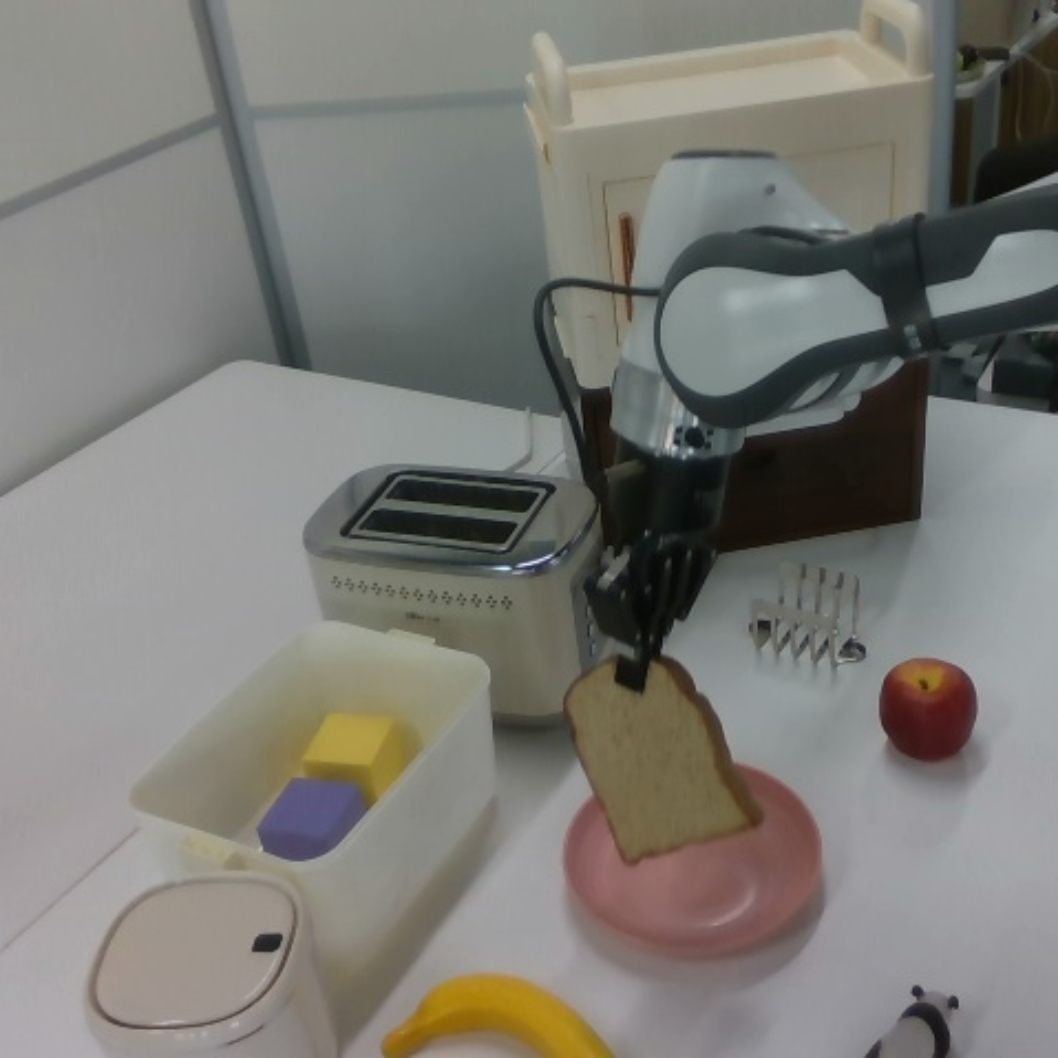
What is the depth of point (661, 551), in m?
0.882
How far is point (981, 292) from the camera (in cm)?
62.3
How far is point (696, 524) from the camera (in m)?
0.860
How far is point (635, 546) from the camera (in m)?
0.862
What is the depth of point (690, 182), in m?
0.780
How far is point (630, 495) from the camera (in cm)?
85.8
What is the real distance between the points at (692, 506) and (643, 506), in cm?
3.1
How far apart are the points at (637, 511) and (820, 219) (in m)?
0.214
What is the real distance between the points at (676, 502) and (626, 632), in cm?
9.5
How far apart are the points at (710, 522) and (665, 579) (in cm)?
5.0
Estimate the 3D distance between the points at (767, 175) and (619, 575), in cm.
26.3
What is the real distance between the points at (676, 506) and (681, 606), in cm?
10.8
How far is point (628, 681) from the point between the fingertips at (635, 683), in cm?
2.2
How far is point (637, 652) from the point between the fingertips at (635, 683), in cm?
3.6
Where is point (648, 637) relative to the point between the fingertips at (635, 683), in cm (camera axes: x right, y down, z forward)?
0.8, -3.5, -3.3
